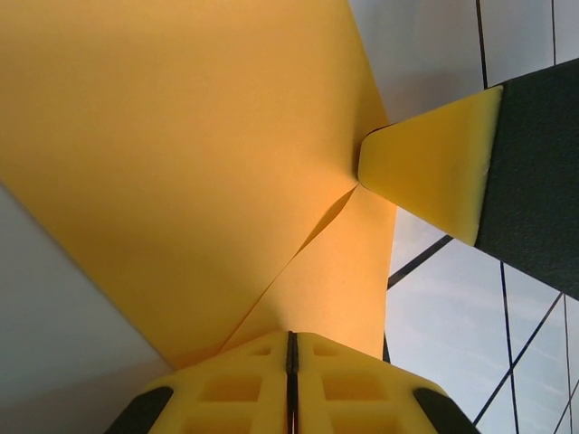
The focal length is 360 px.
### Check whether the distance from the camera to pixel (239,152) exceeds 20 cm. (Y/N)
N

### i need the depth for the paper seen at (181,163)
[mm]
76 mm

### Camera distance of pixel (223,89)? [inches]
3.2 in

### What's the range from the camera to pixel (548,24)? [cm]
20.8 cm

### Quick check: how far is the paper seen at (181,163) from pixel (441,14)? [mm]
121 mm

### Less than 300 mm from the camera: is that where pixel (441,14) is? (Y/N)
Y

